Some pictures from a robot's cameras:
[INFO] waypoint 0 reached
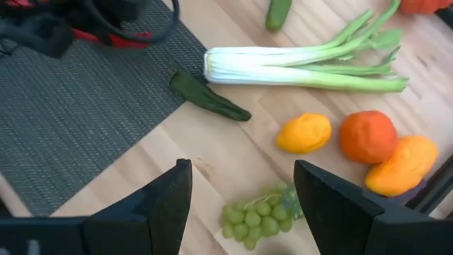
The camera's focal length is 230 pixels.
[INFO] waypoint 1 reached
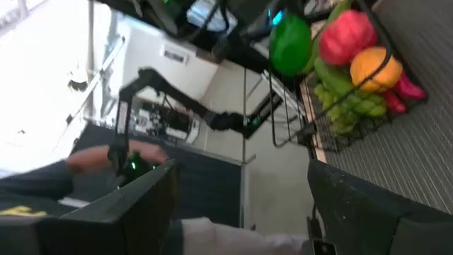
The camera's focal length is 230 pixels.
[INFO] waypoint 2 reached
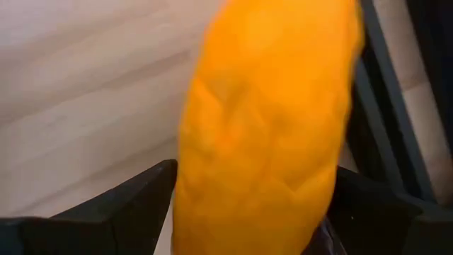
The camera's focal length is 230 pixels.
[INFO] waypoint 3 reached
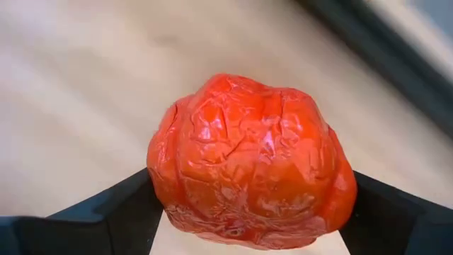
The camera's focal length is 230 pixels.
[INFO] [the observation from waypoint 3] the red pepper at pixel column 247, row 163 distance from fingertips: 0.044 meters.
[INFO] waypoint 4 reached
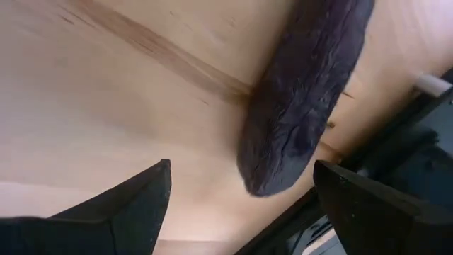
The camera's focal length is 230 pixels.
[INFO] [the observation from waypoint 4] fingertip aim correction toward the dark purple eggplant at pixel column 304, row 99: 0.026 meters to the right, then 0.032 meters up.
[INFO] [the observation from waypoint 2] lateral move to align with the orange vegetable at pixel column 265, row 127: 0.002 meters to the right.
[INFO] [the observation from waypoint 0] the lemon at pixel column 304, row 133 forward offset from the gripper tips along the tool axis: 0.196 meters.
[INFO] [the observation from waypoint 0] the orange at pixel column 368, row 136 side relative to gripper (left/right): Right.
